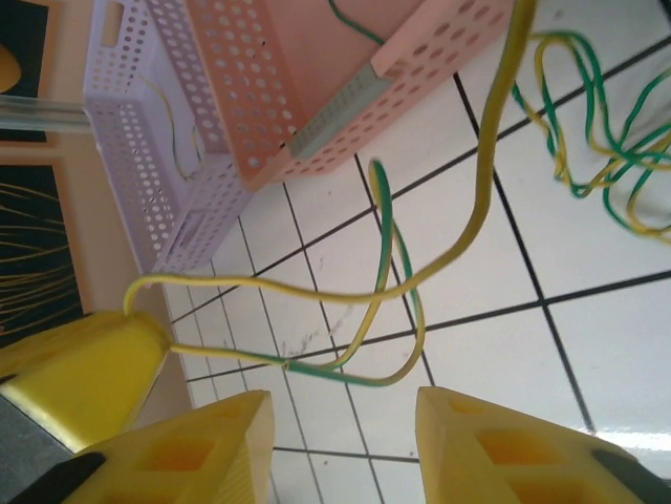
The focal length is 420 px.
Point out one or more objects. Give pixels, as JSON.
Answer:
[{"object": "yellow-green strand", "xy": [482, 179]}]

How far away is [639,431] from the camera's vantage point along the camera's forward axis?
21.3 centimetres

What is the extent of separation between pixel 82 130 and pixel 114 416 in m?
0.83

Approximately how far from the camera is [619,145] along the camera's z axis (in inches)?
7.89

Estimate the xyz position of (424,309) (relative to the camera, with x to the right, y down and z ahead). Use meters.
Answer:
(0.065, 0.039, 0.304)

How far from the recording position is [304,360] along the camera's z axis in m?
0.43

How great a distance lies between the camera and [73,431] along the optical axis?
114 mm

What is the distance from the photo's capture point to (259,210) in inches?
17.64

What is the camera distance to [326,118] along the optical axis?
0.761 ft

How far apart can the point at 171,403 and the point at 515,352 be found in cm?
65.6

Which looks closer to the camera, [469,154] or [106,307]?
[469,154]

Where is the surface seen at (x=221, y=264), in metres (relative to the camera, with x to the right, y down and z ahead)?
(-0.145, 0.010, 0.531)

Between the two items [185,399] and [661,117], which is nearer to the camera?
[661,117]

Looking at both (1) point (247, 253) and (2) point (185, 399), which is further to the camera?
(2) point (185, 399)

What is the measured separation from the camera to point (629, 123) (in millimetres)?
197

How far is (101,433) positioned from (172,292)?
59.2 centimetres

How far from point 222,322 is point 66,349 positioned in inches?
17.42

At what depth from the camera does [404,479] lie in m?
0.34
